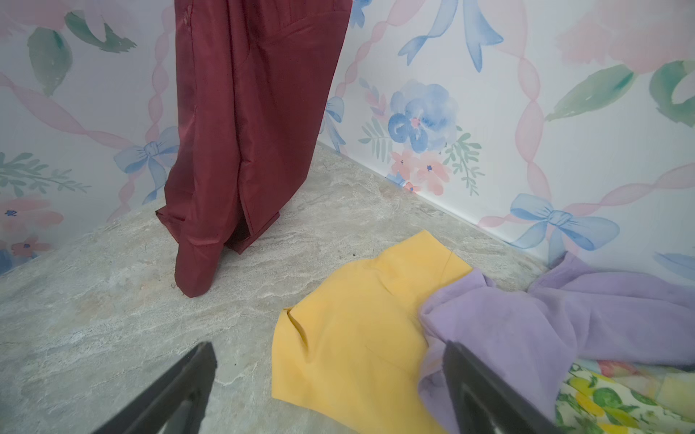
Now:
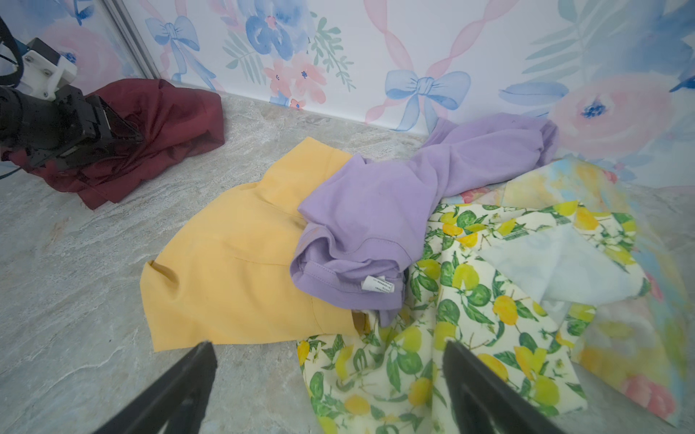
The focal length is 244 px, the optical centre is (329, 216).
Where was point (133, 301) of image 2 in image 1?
[256, 334]
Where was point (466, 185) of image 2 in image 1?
[607, 354]
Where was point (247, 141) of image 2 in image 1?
[364, 212]
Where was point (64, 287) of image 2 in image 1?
[208, 298]
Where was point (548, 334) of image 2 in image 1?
out of view
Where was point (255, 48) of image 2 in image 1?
[391, 135]
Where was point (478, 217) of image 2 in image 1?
[624, 404]
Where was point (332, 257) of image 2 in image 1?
hidden
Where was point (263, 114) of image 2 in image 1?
[381, 190]
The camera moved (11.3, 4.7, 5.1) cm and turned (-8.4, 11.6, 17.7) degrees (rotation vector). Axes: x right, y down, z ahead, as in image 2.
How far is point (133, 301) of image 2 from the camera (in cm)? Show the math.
In image 1: (256, 334)
Lens distortion: small, but non-square pixels can throw off triangulation
Estimated depth ≈ 30.2 cm
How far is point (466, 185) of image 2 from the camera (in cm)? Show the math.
In image 1: (607, 354)
Lens distortion: small, but non-square pixels can throw off triangulation
Estimated depth ≈ 31.6 cm
